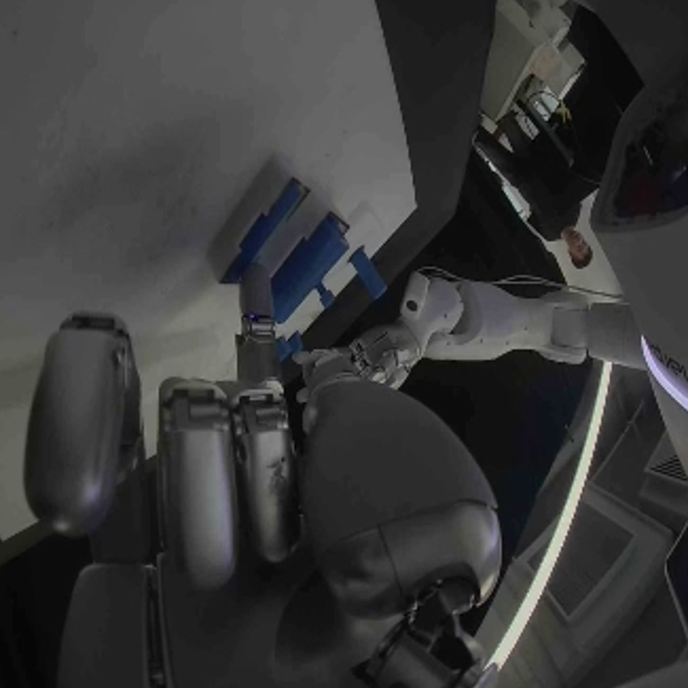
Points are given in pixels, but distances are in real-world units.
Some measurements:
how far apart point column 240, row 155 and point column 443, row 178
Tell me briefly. 347 mm
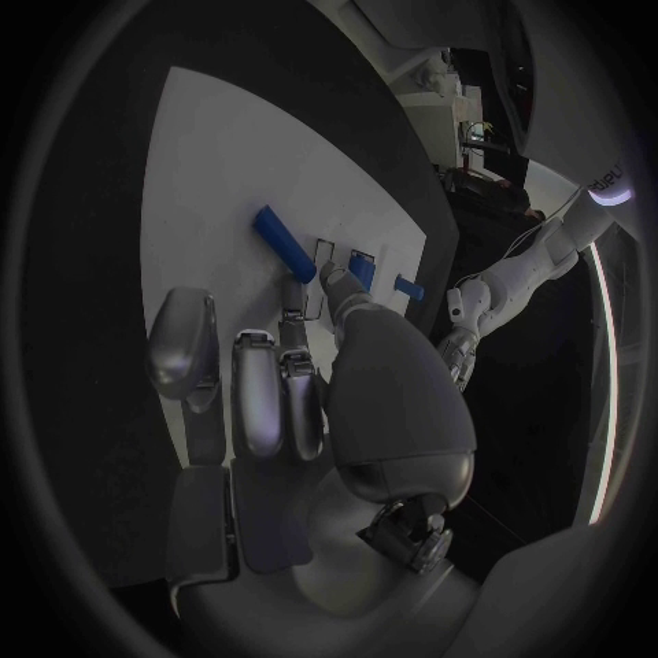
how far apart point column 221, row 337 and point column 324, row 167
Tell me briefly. 131 mm
